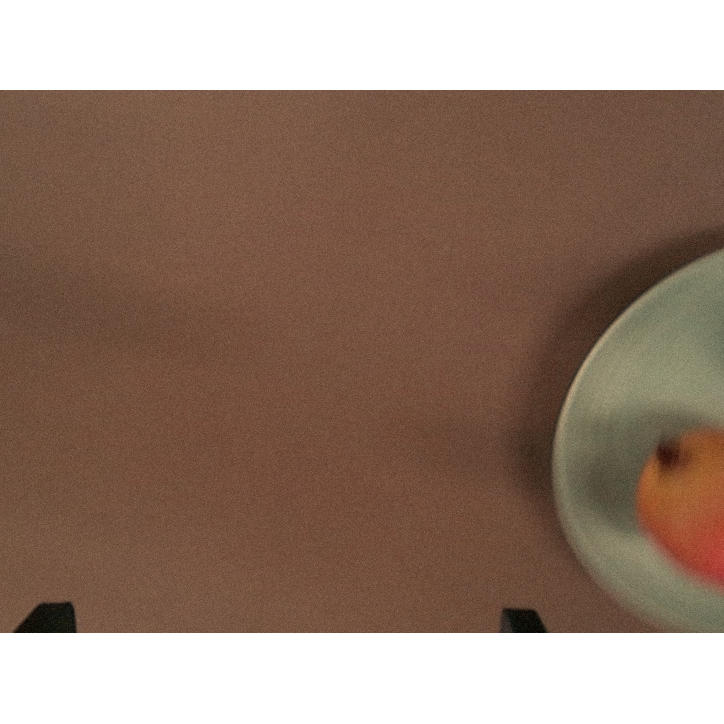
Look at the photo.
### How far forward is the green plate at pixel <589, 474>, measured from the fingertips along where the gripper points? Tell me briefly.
Something like 229 mm.

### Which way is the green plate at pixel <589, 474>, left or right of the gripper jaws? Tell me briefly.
I'm going with right.

